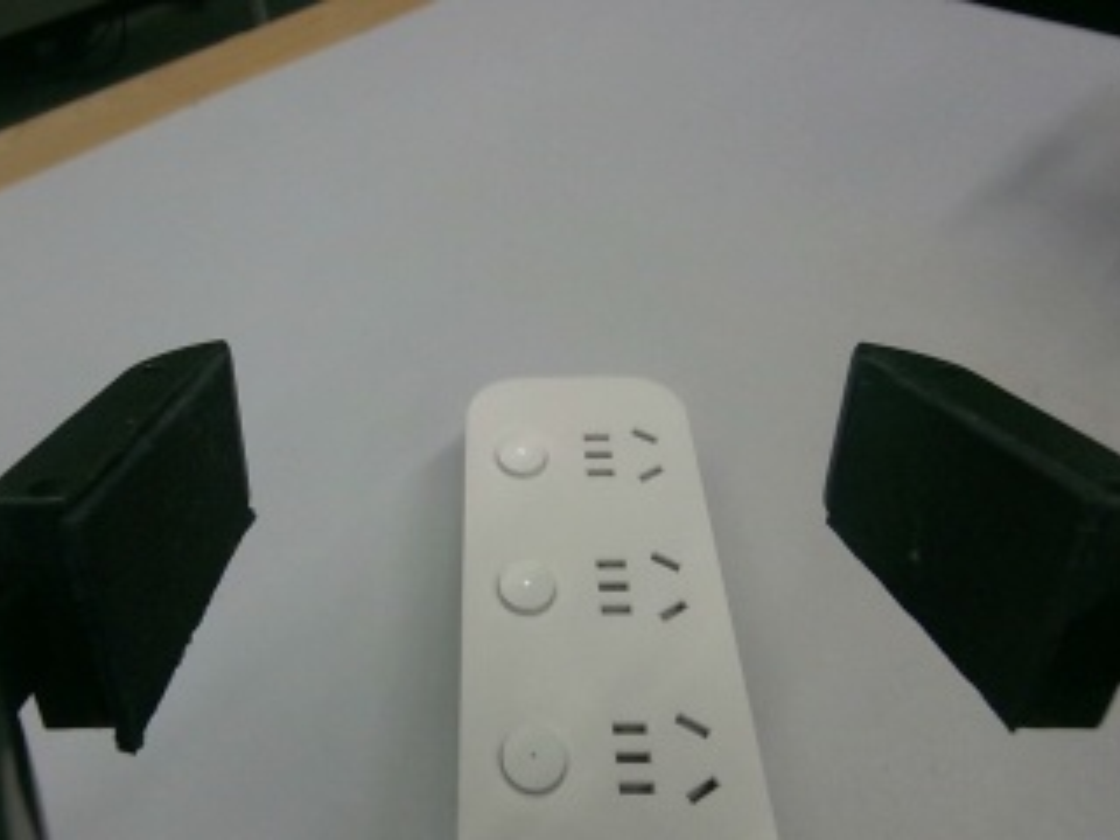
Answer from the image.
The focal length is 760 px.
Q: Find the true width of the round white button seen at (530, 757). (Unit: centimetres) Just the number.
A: 1.4
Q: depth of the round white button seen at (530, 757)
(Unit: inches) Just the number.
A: 6.6
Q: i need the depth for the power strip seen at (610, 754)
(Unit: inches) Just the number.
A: 6.7
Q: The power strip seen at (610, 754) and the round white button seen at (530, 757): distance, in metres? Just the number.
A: 0.018
